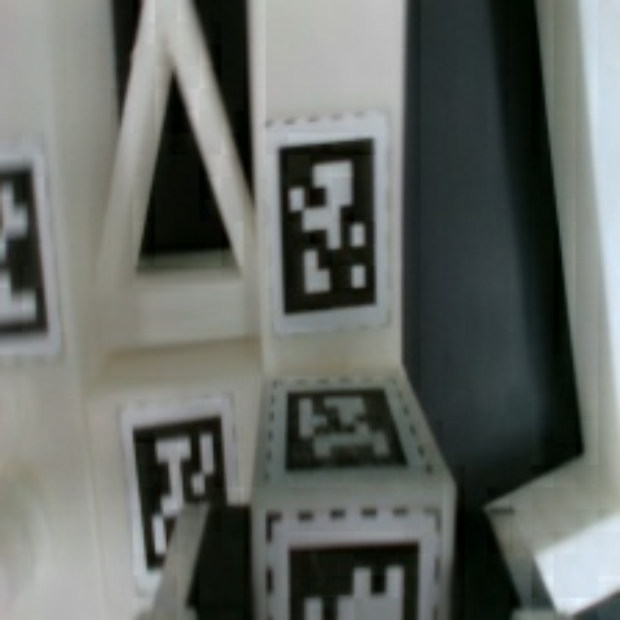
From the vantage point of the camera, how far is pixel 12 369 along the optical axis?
3.94 inches

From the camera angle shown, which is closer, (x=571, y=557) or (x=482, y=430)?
(x=571, y=557)

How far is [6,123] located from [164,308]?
1.52 inches

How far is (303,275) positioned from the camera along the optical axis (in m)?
0.10

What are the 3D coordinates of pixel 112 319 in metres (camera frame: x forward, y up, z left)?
(0.107, -0.002, 0.049)

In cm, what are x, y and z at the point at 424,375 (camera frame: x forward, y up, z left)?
(19.9, -1.8, -5.0)

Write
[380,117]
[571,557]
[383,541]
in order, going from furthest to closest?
[571,557] → [380,117] → [383,541]

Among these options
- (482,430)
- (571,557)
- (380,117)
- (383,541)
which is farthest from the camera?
(482,430)

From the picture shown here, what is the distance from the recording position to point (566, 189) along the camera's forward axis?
0.18m

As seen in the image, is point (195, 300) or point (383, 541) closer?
point (383, 541)

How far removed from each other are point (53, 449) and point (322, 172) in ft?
0.24

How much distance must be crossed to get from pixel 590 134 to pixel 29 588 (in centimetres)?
18.8

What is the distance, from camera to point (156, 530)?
107 millimetres

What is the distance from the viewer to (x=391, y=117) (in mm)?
93

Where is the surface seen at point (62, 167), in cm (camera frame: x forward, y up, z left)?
(9.5, 1.7, 5.5)

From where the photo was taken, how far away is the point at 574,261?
0.18 meters

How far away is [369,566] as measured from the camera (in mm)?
65

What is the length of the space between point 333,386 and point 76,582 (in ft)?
0.23

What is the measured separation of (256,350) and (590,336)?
14.4 cm

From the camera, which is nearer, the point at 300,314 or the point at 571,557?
the point at 300,314

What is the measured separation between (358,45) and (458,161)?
108 mm

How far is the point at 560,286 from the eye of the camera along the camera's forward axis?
0.19 metres

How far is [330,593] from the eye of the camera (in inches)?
2.59
